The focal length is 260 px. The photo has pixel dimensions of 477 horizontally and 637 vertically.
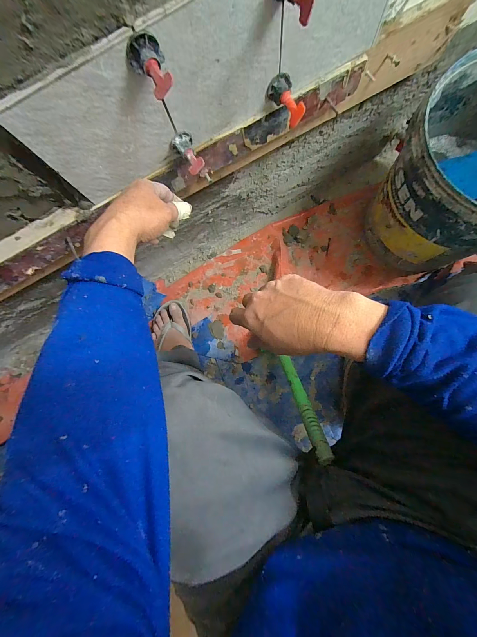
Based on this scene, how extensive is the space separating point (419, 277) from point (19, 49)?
82.2 centimetres

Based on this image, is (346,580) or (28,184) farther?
(28,184)

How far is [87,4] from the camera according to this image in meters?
0.216

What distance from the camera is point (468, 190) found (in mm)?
560

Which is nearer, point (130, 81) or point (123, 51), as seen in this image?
point (123, 51)

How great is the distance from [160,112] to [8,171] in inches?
7.39

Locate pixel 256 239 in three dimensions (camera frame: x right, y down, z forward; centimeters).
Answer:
(5.0, -22.0, 73.8)

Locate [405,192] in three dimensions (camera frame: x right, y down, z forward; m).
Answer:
(0.317, -0.240, 0.502)

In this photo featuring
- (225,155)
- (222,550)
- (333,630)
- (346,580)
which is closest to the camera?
(333,630)

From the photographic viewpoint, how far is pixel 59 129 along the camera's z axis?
0.275 m

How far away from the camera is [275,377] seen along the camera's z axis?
0.721 m

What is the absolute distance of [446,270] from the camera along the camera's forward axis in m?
0.662

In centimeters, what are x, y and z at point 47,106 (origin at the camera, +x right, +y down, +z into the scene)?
(-18.3, -20.3, 25.3)

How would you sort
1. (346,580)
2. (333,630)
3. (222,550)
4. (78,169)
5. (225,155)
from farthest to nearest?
(225,155)
(78,169)
(222,550)
(346,580)
(333,630)

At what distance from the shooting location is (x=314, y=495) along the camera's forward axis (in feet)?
1.106

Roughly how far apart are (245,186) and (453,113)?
44.0 centimetres

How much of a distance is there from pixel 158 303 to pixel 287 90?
1.844 feet

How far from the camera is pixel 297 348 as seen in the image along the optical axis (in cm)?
25.6

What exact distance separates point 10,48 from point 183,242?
0.460 m

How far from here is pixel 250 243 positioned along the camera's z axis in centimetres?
74.0

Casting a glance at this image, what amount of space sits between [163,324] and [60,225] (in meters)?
0.372

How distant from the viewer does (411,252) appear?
603mm
